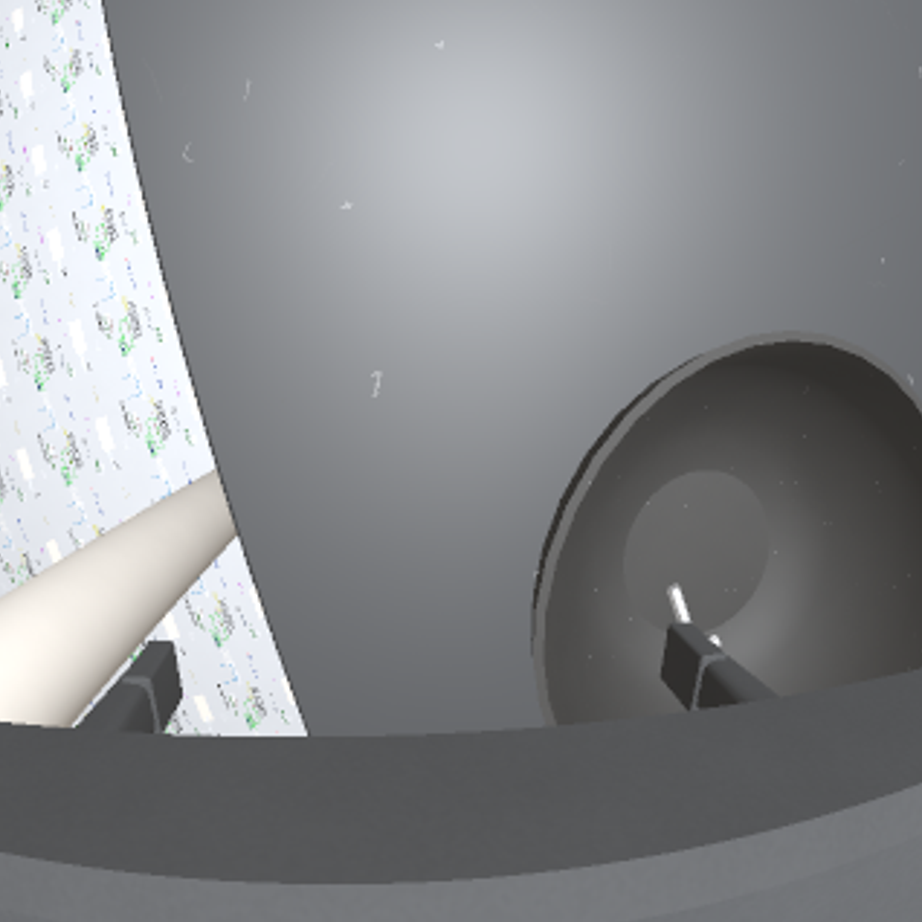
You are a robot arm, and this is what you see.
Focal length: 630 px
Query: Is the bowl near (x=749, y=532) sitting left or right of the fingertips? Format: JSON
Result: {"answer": "right"}
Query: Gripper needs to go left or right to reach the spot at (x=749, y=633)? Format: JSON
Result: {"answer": "right"}
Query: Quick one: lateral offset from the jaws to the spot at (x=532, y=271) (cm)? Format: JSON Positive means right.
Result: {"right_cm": 4.7}
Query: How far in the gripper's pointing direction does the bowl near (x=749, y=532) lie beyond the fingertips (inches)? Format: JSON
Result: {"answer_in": 4.1}
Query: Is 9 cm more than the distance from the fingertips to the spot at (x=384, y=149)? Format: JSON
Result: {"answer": false}
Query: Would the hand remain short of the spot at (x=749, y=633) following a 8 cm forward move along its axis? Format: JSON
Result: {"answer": true}
